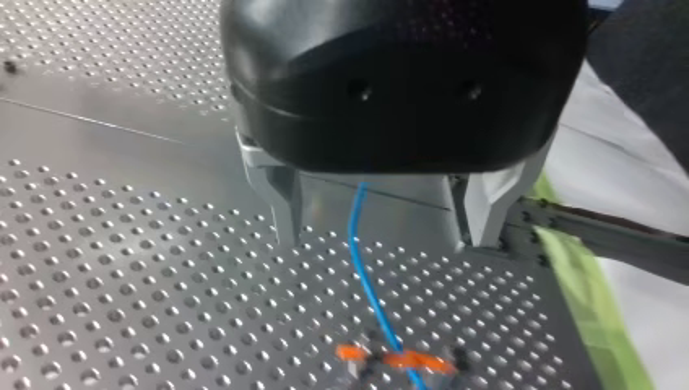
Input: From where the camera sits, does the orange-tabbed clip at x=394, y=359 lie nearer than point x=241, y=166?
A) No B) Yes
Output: B
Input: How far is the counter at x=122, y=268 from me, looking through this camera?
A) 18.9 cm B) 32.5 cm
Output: B
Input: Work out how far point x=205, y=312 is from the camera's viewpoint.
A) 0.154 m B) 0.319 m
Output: B
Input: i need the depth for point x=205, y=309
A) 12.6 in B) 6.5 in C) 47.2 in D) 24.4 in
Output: A
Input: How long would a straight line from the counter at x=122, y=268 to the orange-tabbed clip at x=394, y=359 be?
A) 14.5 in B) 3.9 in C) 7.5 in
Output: C
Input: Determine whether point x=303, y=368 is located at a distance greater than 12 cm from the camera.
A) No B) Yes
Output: B
